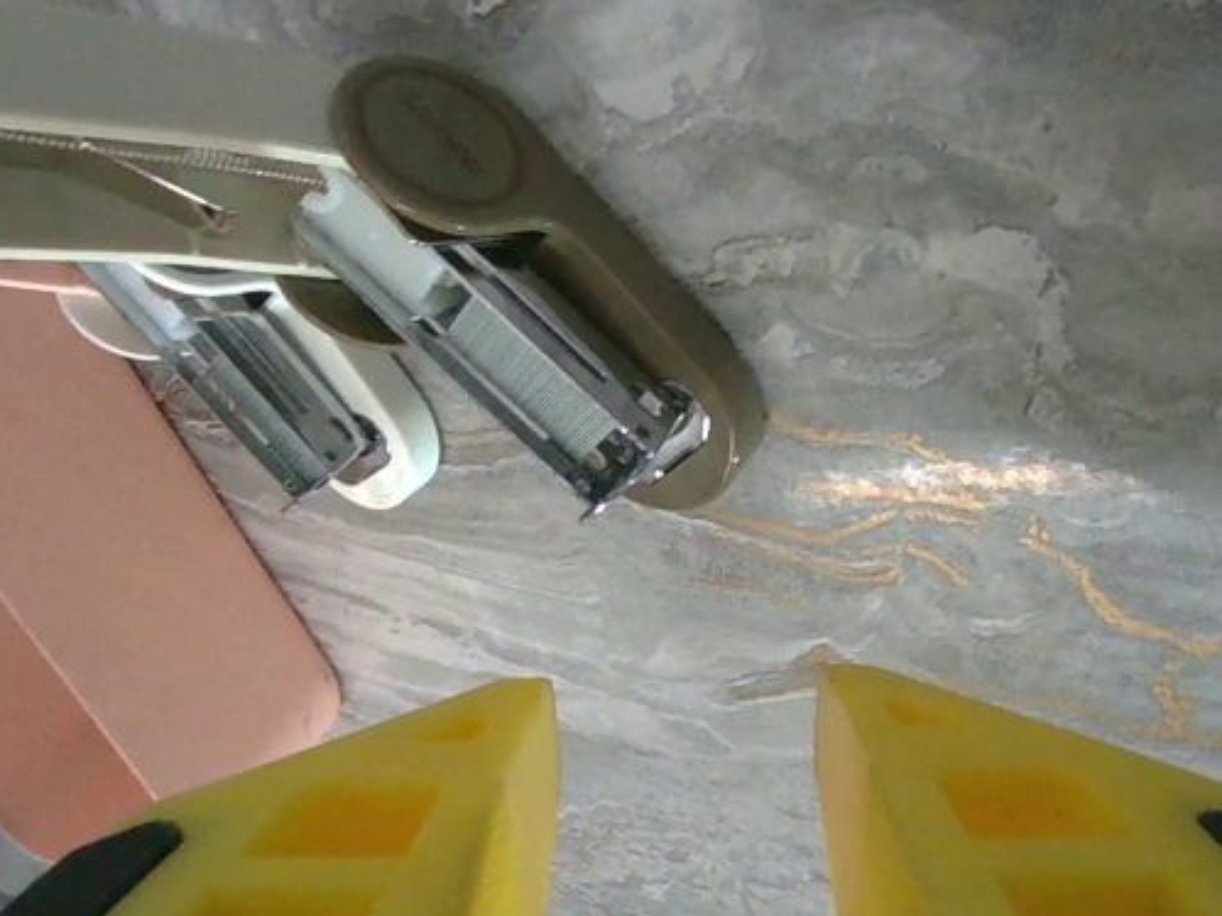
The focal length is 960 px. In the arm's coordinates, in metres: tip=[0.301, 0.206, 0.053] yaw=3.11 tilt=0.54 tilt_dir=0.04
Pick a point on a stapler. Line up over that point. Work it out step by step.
Stapler: pixel (277, 219)
Where the gripper would land: (841, 505)
Offset right in the picture ≈ -0.064 m
Offset up in the picture ≈ 0.037 m
Picture right, in the arm's axes = (cos(yaw), sin(yaw)) = (cos(3.11), sin(3.11)) = (-1.000, 0.032)
Picture up, in the arm's axes = (-sin(yaw), cos(yaw)) = (-0.032, -1.000)
Move = offset right * picture right + offset up * picture up = -0.064 * (-1.000, 0.032) + 0.037 * (-0.032, -1.000) = (0.063, -0.039) m
New position = tip + move = (0.301, 0.206) + (0.063, -0.039) = (0.364, 0.167) m
Length of the move = sqrt(0.063^2 + (-0.039)^2) = 0.074 m
Already lined up (within 0.02 m)? 0.074 >= 0.02, so no
